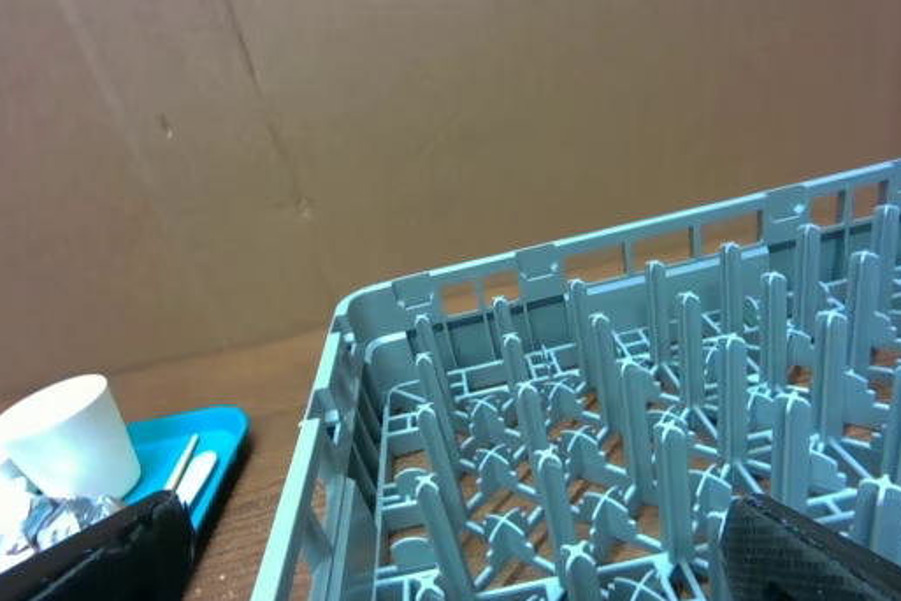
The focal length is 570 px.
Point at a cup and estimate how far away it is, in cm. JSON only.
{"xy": [65, 440], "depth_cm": 39.0}
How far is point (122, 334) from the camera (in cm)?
64.8
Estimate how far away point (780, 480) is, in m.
0.245
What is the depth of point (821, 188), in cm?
39.7
